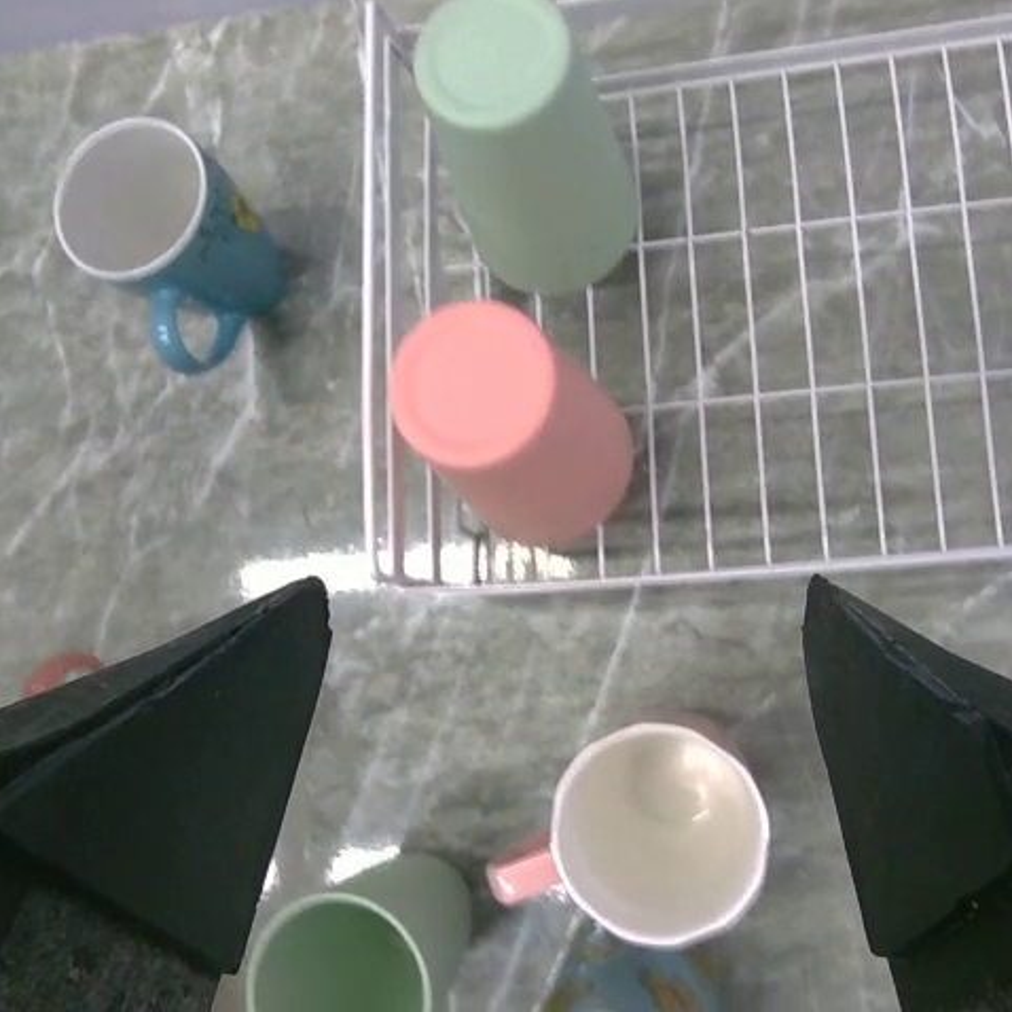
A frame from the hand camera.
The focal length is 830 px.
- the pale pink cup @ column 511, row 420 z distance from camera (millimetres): 280
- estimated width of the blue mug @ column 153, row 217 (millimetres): 75
